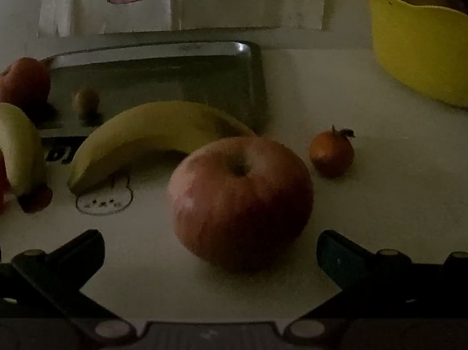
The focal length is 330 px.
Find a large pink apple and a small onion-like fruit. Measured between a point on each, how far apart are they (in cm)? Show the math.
Large pink apple: pixel (241, 200), depth ≈ 13.2 cm
Small onion-like fruit: pixel (332, 152), depth ≈ 20.1 cm
Offset in the image plane ≈ 6.7 cm
Depth offset = 20.1 − 13.2 = 6.9 cm
Distance = √(offset in the image plane² + depth offset²) = √(6.7² + 6.9²) = 9.6 cm
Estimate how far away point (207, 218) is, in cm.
13.4
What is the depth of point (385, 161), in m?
0.218
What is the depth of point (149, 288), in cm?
15.7
